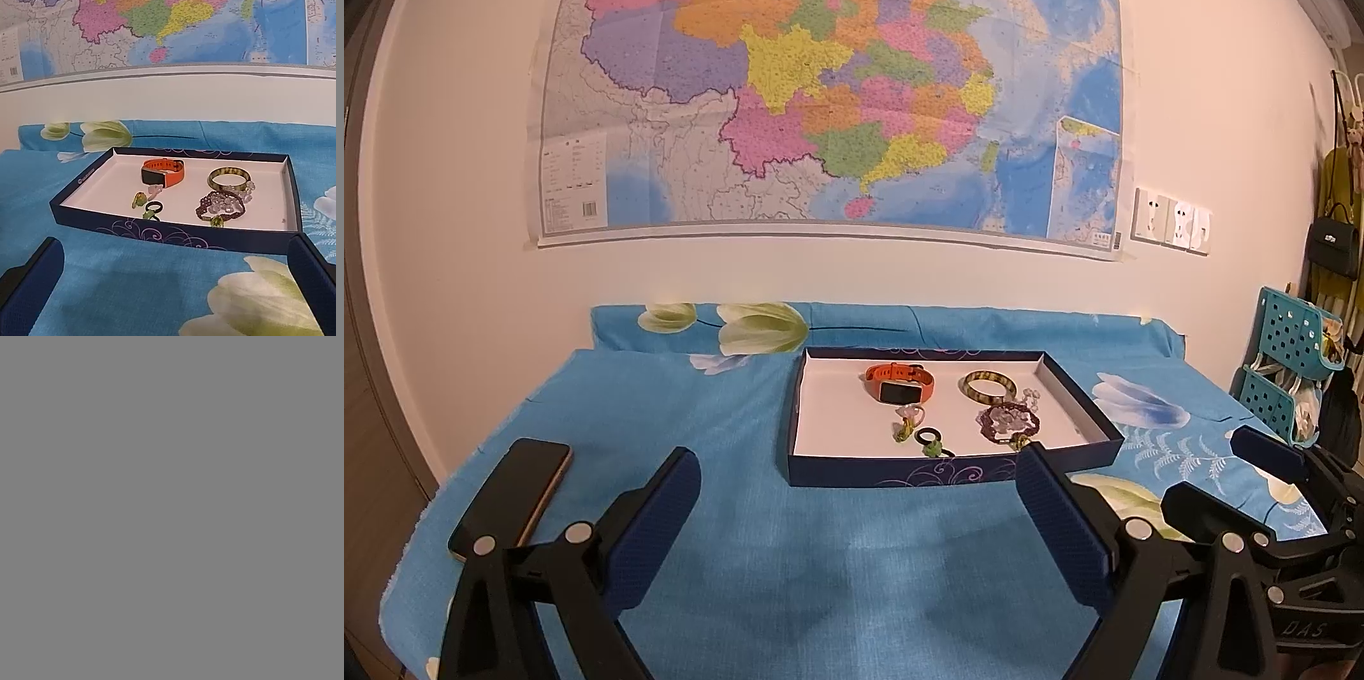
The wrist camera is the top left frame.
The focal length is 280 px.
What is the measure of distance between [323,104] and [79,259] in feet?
1.563

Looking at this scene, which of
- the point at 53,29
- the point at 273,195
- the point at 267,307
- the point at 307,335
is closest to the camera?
the point at 307,335

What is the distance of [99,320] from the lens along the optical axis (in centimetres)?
21.0

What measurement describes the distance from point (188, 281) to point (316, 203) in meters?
0.203

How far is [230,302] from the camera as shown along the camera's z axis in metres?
0.218

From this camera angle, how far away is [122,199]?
1.252 ft

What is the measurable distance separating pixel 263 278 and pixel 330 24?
1.431ft

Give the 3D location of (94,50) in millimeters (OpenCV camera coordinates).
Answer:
(-153, -243, 523)

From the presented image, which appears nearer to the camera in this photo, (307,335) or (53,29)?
(307,335)

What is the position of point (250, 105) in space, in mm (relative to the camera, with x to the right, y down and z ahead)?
(154, -117, 492)

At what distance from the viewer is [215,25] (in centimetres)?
44.3

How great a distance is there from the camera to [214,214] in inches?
13.13

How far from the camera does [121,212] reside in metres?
0.355

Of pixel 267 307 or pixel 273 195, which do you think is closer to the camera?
pixel 267 307

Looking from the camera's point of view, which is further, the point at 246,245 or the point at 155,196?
the point at 155,196

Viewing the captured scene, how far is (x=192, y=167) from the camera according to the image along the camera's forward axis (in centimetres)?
44.2

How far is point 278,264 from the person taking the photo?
0.811ft

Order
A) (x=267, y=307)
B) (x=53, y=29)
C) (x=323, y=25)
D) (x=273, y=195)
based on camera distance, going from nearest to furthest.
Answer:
(x=267, y=307) → (x=273, y=195) → (x=323, y=25) → (x=53, y=29)

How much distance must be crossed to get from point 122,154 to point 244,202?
0.235m

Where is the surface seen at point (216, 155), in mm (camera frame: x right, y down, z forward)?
(76, -19, 431)

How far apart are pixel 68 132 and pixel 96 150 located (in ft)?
0.273

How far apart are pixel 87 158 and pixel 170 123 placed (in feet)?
0.580

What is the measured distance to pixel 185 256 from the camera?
0.276 m
